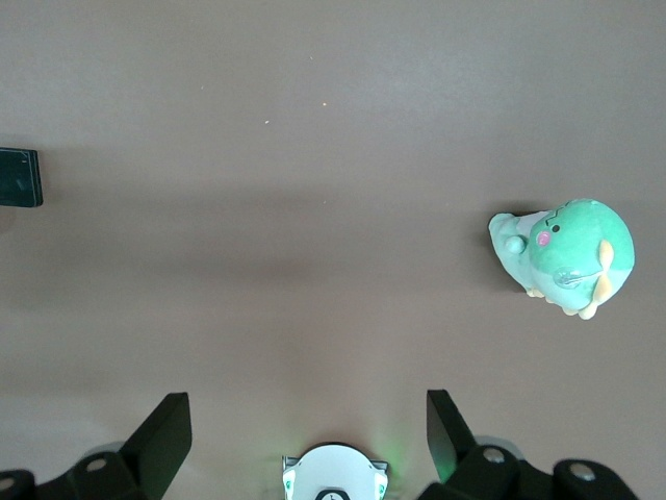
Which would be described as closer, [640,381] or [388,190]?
[388,190]

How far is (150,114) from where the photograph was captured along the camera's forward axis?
0.560m

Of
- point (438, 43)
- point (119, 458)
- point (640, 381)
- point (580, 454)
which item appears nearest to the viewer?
point (119, 458)

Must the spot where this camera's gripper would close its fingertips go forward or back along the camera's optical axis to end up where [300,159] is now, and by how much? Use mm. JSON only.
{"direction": "forward", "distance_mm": 407}

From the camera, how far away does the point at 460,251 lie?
60.0 centimetres

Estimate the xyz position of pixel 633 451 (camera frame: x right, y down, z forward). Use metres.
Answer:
(0.517, 0.347, 0.693)

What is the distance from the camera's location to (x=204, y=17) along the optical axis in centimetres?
52.2

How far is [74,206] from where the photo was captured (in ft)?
1.974

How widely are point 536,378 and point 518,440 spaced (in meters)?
0.125

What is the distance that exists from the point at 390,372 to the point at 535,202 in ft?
1.130

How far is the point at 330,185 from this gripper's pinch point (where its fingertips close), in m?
0.444

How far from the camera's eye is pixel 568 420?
67.9cm

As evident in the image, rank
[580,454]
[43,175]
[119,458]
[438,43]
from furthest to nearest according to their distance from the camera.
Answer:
[580,454] > [43,175] > [438,43] > [119,458]

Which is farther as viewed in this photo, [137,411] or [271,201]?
[137,411]

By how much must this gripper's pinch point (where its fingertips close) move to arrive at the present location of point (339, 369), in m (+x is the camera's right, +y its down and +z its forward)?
(0.018, 0.134, 0.501)

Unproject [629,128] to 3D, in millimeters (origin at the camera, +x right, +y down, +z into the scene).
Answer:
(400, -167, 543)

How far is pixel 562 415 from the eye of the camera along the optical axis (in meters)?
0.677

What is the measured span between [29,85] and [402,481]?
86.6 centimetres

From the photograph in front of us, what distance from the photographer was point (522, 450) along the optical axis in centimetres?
70.1

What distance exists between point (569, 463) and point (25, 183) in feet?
2.352

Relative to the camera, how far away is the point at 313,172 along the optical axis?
575 millimetres

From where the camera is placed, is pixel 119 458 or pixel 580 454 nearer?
pixel 119 458

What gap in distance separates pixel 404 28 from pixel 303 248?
32.8 cm

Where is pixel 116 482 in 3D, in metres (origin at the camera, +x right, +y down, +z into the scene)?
(-0.053, 0.056, 0.096)

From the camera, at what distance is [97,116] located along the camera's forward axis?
563mm

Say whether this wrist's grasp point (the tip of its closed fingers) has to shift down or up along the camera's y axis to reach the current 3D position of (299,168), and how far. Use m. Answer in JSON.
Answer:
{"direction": "up", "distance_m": 0.179}

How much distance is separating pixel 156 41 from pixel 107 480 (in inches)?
22.83
